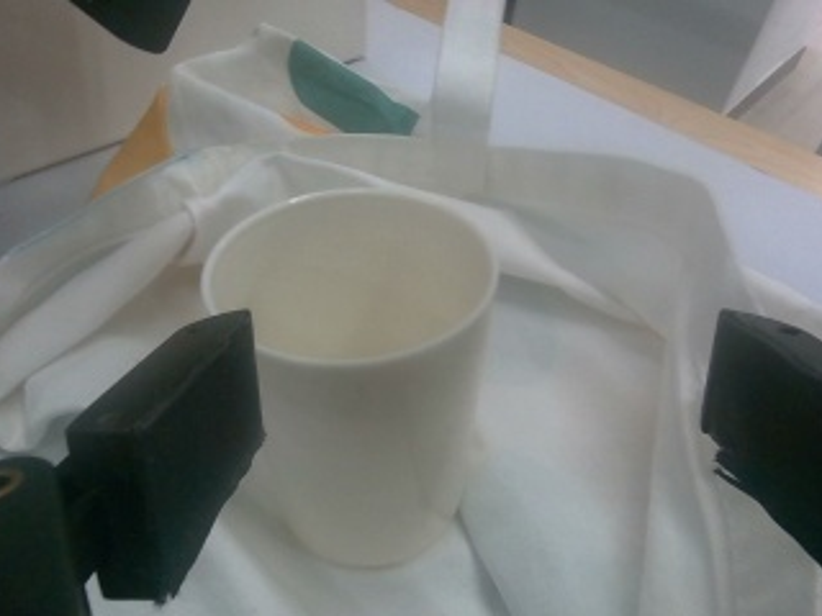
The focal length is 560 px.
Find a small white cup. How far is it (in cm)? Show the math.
Pixel: (358, 268)
Edges: (317, 193), (442, 530)
Span in pixels = sqrt((442 - 317)**2 + (530 - 193)**2) = 359 px
Actual span ~ 11.3 cm
Distance = focal length * actual span / span in pixels = 560 * 11.3 / 359 = 17.6 cm
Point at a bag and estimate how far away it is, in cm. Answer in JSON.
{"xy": [602, 530], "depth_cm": 18.4}
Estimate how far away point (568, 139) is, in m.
0.388
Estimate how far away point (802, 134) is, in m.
1.694
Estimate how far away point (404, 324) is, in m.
0.188
